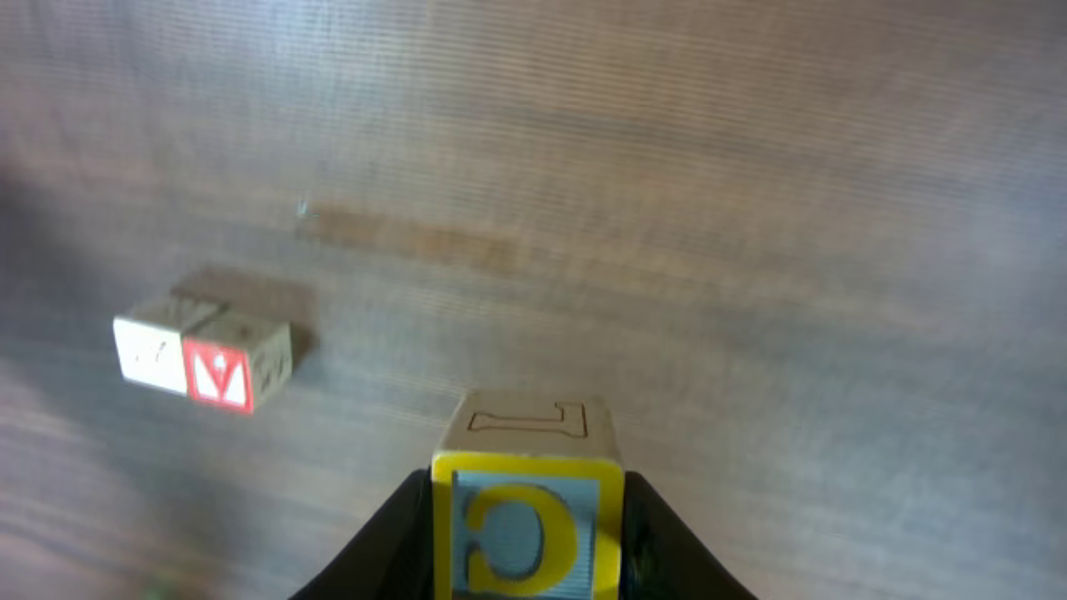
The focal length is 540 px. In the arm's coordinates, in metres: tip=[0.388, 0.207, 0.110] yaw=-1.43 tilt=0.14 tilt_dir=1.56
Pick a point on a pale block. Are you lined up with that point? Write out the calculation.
Pale block: at (527, 475)
Going straight down, the gripper lands at: (527, 496)
Offset right in the image ≈ 0.002 m
Offset up in the image ≈ 0.013 m
Image right, in the arm's axes = (cos(yaw), sin(yaw)) = (cos(-1.43), sin(-1.43)) = (0.140, -0.990)
Image up, in the arm's axes = (-sin(yaw), cos(yaw)) = (0.990, 0.140)
Move = offset right * image right + offset up * image up = 0.002 * (0.140, -0.990) + 0.013 * (0.990, 0.140) = (0.013, 0.000) m
New position = tip + move = (0.388, 0.207) + (0.013, 0.000) = (0.401, 0.207) m
Length of the move = sqrt(0.013^2 + 0.000^2) = 0.013 m
Lined up (within 0.02 m)? 0.013 < 0.02, so yes
